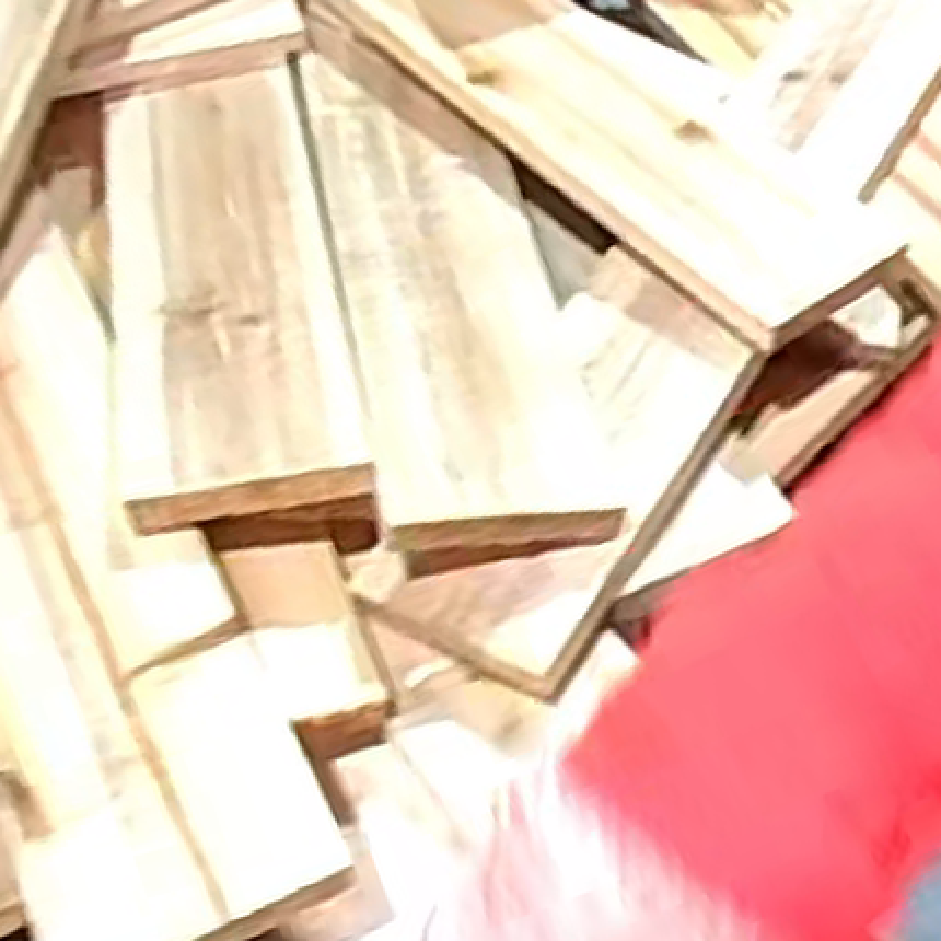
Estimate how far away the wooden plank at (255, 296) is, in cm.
58.7
